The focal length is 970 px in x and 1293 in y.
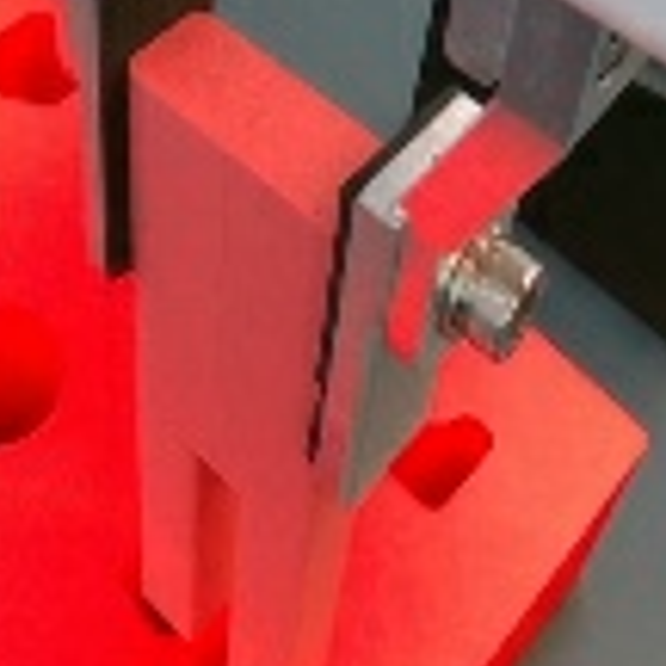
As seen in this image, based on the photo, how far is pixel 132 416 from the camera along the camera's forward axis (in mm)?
233

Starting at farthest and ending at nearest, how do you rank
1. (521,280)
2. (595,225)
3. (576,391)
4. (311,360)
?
1. (595,225)
2. (576,391)
3. (311,360)
4. (521,280)

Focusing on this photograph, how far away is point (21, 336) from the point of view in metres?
0.249

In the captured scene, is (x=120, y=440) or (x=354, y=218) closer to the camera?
(x=354, y=218)

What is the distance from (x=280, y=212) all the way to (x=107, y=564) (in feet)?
0.358

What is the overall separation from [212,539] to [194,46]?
7.2 centimetres

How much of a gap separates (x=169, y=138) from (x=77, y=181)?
149 millimetres

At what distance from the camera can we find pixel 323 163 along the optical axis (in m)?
0.126

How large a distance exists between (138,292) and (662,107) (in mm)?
213

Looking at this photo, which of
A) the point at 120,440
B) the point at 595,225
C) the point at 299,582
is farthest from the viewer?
the point at 595,225

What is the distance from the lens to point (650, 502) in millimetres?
308

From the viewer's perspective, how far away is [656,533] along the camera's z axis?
0.302m

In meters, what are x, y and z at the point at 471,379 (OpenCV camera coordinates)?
(0.035, 0.009, 0.256)

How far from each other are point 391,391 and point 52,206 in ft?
0.537

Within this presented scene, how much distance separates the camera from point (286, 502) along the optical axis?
14.9cm

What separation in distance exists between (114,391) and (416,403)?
119 millimetres

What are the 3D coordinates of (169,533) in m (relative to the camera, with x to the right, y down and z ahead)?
(-0.030, 0.028, 0.176)

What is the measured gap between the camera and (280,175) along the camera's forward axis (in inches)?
4.89

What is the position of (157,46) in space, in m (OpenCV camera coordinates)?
(-0.024, -0.029, 0.135)

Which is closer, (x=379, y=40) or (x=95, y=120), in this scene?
(x=95, y=120)

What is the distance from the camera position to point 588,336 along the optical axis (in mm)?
341

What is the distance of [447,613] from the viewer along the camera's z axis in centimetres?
21.9
